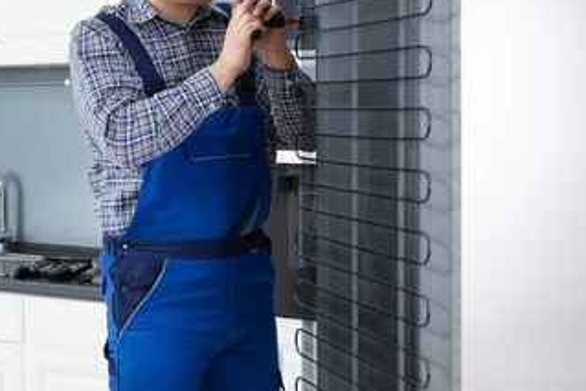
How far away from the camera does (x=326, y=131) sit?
6.19 ft

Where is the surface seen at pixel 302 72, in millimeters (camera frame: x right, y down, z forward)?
(16, -215, 2071)

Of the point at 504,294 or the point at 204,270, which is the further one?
the point at 204,270

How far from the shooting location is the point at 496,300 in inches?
56.9

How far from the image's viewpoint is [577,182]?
1.45 metres

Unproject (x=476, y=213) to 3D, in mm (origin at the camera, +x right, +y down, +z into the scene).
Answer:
(220, 22, 1435)

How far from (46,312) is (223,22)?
121cm

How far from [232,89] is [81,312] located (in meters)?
1.17

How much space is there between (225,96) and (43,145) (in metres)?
1.94

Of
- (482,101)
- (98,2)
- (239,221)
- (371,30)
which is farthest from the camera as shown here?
(98,2)

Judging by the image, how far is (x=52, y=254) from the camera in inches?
140

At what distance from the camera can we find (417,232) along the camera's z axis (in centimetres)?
157

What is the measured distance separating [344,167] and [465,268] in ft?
1.38

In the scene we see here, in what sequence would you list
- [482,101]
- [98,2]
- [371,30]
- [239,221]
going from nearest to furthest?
[482,101], [371,30], [239,221], [98,2]

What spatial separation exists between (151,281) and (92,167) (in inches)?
10.5

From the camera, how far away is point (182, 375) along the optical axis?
1.92 meters

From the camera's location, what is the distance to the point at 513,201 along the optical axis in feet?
4.72

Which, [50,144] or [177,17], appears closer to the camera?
[177,17]

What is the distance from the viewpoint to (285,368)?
2570mm

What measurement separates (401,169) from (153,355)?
0.58 metres

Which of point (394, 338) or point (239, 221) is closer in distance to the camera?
point (394, 338)

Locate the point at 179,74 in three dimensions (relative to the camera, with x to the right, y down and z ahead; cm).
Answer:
(-20, -21, 204)

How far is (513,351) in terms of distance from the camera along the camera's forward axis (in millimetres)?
1455
